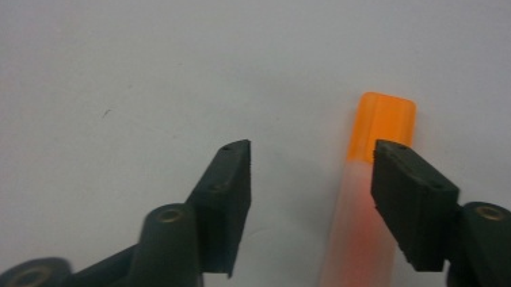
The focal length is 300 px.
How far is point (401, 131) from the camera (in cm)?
13.6
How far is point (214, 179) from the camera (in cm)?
7.5
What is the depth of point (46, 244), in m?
0.135
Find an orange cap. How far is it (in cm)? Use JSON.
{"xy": [386, 122], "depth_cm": 13.6}
